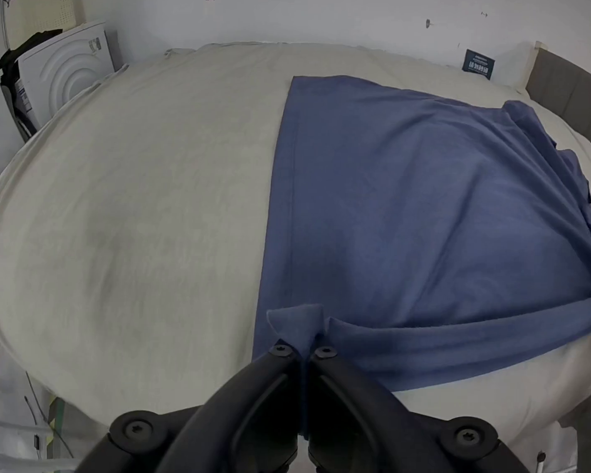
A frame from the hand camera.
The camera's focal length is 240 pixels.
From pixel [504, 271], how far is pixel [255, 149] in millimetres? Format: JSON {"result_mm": 258}
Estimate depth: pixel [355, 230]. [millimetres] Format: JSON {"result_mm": 173}
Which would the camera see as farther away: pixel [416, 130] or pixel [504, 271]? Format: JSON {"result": "pixel [416, 130]"}
